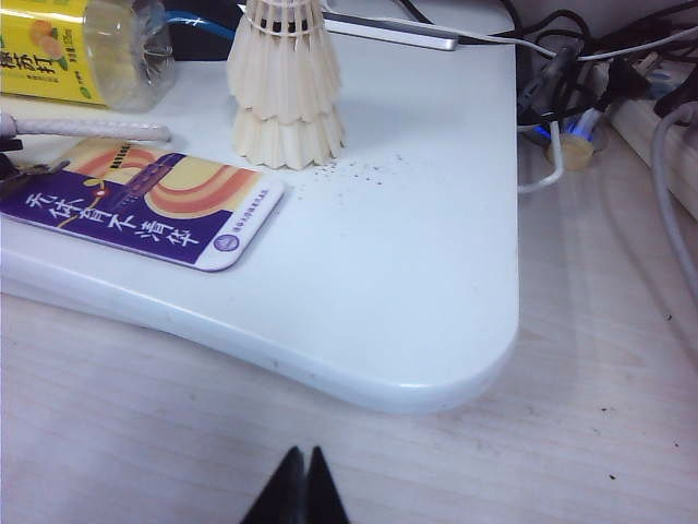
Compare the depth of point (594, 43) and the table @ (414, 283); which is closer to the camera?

the table @ (414, 283)

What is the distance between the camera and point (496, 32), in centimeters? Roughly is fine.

43 cm

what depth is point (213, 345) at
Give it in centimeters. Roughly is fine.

19 cm

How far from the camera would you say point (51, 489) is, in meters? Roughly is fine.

0.19 m

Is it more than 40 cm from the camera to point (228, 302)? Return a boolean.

false

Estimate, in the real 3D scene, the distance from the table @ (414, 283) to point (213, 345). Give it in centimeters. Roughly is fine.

8 cm

